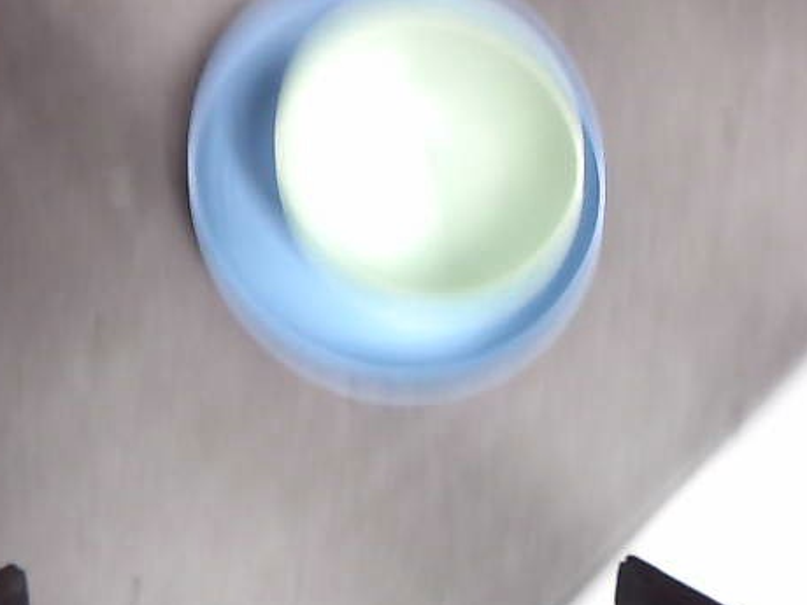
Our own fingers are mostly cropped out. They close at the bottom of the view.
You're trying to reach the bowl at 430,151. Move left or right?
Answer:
My answer: right.
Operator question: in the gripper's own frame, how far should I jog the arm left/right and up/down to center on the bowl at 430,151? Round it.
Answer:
You'd move 5 centimetres right and 4 centimetres up.
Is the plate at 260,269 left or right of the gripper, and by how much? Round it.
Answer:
From here, 3 centimetres left.
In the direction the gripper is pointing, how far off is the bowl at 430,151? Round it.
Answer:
Approximately 30 centimetres.
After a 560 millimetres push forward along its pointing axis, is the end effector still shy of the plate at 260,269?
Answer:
no
